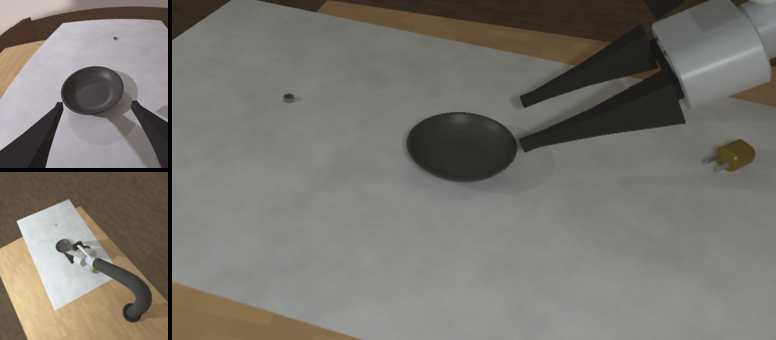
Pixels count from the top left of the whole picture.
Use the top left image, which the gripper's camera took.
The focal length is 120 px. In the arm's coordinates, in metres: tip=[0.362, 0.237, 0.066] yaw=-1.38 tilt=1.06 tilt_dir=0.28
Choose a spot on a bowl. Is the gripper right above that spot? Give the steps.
Bowl: pixel (92, 90)
Where the gripper would land if lowered vertically: (100, 121)
Offset right in the image ≈ -0.010 m
Offset up in the image ≈ 0.055 m
Image right, in the arm's axes = (cos(yaw), sin(yaw)) = (cos(-1.38), sin(-1.38)) = (0.190, -0.982)
Image up, in the arm's axes = (-sin(yaw), cos(yaw)) = (0.982, 0.190)
Move = offset right * image right + offset up * image up = -0.010 * (0.190, -0.982) + 0.055 * (0.982, 0.190) = (0.052, 0.020) m
Goal = tip + move = (0.362, 0.237) + (0.052, 0.020) = (0.414, 0.257) m
Distance to move = sqrt(0.052^2 + 0.020^2) = 0.056 m
Lined up (within 0.02 m)? 0.056 >= 0.02, so no
